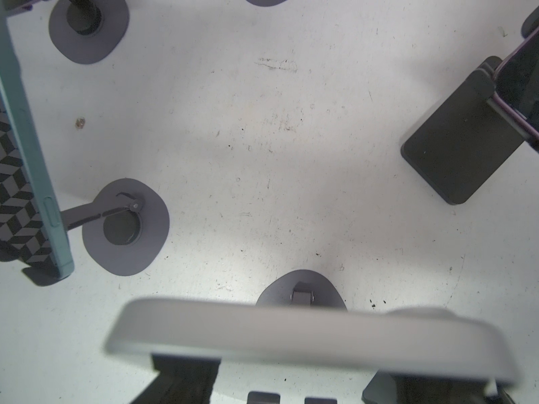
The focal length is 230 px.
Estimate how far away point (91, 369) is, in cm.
22.1
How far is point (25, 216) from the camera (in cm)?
12.2
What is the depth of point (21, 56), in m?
0.249
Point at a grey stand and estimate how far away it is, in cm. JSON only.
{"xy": [87, 26], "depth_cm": 23.6}
